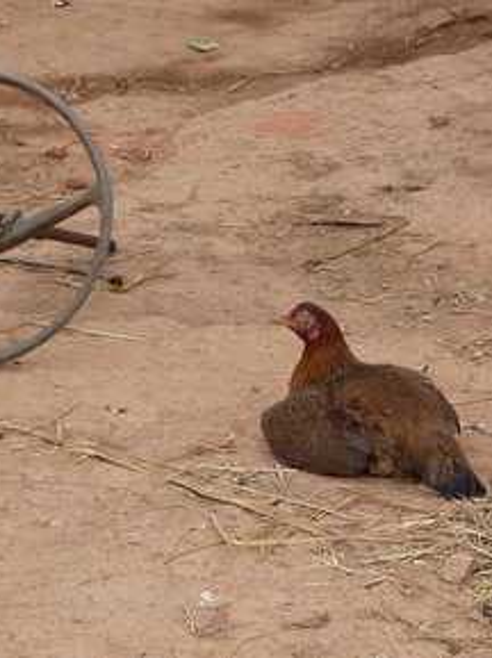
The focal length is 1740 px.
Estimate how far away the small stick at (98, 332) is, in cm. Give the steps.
Opposite edges: (64, 328), (143, 338)
Real size ≈ 25.1 cm
Apparent size = sqrt((143 - 64)^2 + (338 - 328)^2) = 80 px
Depth = focal length * real size / apparent size = 1740 * 25.1 / 80 = 545.9 cm
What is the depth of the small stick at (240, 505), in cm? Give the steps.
Opposite edges: (166, 479), (328, 535)
Real size ≈ 42.1 cm
Apparent size = sqrt((328 - 166)^2 + (535 - 479)^2) = 171 px
Depth = focal length * real size / apparent size = 1740 * 42.1 / 171 = 428.4 cm
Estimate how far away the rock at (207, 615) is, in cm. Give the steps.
Opposite edges: (207, 588), (207, 637)
Real size ≈ 10.4 cm
Apparent size = 637 - 588 = 49 px
Depth = focal length * real size / apparent size = 1740 * 10.4 / 49 = 369.3 cm
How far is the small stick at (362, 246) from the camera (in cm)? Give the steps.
Opposite edges: (305, 269), (409, 220)
Real size ≈ 42.0 cm
Apparent size = sqrt((409 - 305)^2 + (269 - 220)^2) = 115 px
Depth = focal length * real size / apparent size = 1740 * 42.0 / 115 = 635.5 cm
